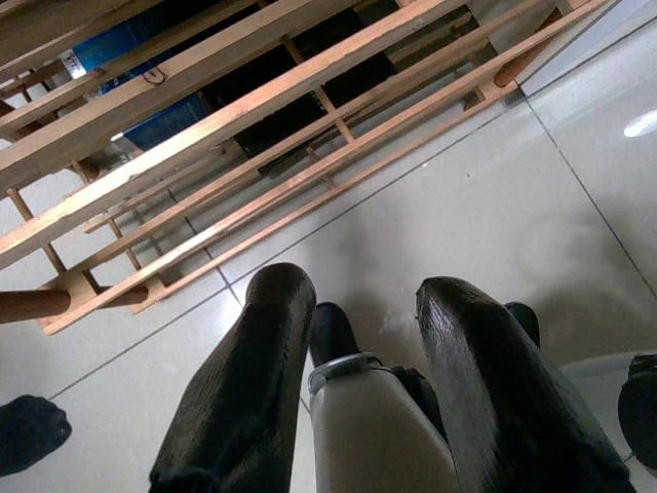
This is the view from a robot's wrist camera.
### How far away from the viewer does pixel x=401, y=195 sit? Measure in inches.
26.9in

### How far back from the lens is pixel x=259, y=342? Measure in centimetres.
6.8cm

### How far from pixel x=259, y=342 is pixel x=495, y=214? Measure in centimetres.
69.0cm

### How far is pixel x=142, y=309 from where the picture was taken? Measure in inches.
24.1in

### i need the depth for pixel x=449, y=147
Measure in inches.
27.0in

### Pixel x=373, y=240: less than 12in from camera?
no

